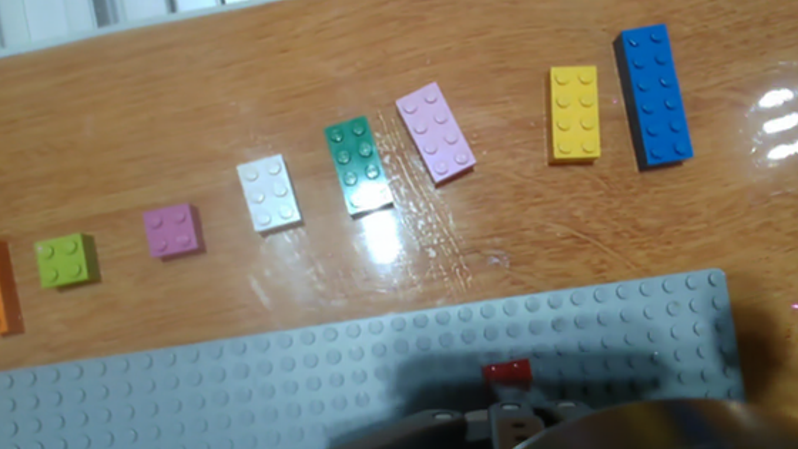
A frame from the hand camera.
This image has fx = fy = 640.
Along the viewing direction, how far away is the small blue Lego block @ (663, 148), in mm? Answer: 223mm, roughly.
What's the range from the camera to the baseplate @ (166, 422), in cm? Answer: Roughly 22.2cm.
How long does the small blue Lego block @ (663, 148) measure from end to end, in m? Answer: About 0.049m, I think.
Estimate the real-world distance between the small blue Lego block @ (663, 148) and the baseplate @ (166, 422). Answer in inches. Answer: Straight line: 7.7in.
